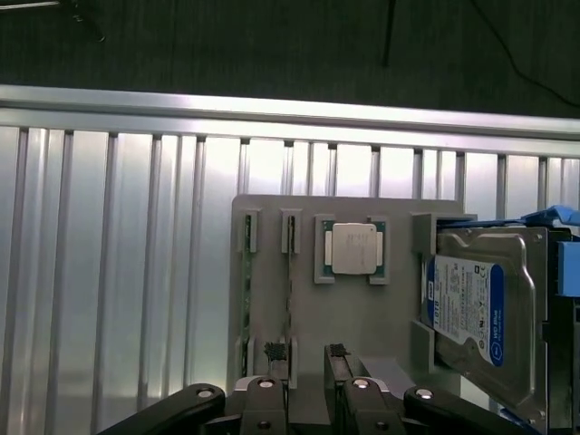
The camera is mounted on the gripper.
Input: the depth at the surface at <161, 335>? Tell me briefly.
Output: Estimated at 31.3 cm.
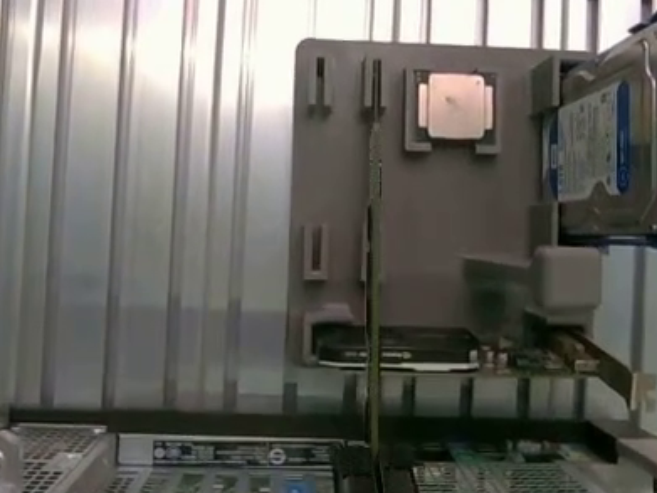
Input: the depth at the surface at <147, 118>? Tell me briefly.
Output: Estimated at 43.6 cm.
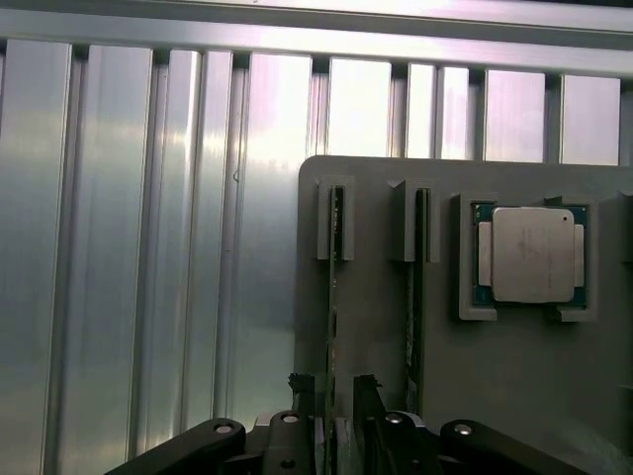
Input: the depth at the surface at <574, 328>? Tell me briefly.
Output: Estimated at 18.5 cm.
